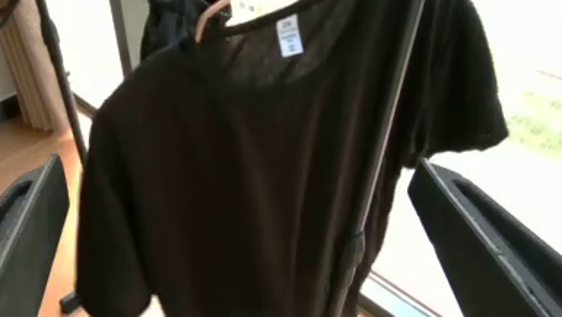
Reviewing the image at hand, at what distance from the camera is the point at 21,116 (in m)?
2.020

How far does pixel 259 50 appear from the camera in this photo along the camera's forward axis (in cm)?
43.1

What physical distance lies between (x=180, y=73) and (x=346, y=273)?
278 mm

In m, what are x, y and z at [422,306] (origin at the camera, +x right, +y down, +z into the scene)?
(0.401, 0.424, 1.388)

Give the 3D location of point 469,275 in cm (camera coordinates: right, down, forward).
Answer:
(4.3, 2.7, 11.3)

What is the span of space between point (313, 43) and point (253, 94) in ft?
0.222

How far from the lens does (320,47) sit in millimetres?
431

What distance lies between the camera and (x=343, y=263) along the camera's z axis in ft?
1.697

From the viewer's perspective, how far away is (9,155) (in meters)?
1.783

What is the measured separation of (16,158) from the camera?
1772 millimetres

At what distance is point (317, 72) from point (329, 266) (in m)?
0.215

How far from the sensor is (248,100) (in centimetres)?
43.7

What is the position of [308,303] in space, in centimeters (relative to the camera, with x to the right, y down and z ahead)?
(3.2, 16.6, 53.7)

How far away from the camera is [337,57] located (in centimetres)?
43.4

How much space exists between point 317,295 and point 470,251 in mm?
445

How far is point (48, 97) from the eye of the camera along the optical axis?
1905 mm
